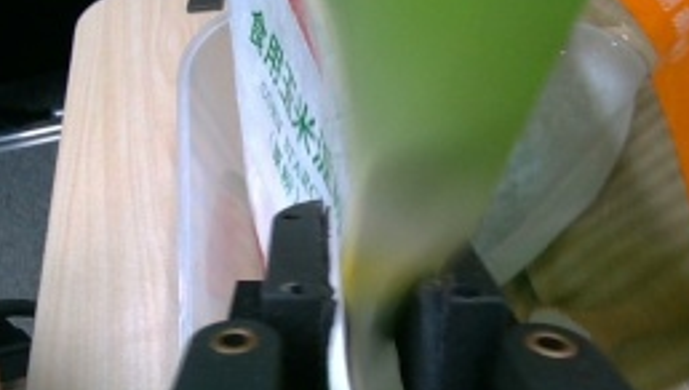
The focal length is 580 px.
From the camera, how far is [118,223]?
267 mm

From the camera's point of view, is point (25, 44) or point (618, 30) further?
point (25, 44)

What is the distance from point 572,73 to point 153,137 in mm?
204

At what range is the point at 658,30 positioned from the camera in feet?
0.526

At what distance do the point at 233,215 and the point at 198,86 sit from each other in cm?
4.3

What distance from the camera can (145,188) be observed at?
10.86 inches

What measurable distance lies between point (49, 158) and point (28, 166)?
0.149 ft

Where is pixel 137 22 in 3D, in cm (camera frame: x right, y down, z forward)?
(-12.4, -10.3, 33.9)

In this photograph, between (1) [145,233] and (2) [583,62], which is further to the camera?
(1) [145,233]

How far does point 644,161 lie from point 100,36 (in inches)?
11.94

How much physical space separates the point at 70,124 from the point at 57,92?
1014 millimetres

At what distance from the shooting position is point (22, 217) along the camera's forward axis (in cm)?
106.0

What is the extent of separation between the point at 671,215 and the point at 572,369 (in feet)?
0.280

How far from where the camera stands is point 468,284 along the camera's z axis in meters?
0.077

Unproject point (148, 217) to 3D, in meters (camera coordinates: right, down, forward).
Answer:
(-0.093, 0.011, 0.267)

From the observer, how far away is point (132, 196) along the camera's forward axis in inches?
10.80

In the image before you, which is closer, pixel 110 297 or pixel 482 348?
pixel 482 348

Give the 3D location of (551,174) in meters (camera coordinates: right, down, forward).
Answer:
(0.057, -0.006, 0.167)

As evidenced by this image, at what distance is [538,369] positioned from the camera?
0.218 ft

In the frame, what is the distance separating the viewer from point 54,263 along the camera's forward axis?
25.8 cm

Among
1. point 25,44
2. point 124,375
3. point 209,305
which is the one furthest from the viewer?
point 25,44

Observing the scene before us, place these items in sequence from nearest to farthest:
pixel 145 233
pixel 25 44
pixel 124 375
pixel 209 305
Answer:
pixel 209 305 < pixel 124 375 < pixel 145 233 < pixel 25 44

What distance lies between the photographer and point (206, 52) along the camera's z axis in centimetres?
19.1
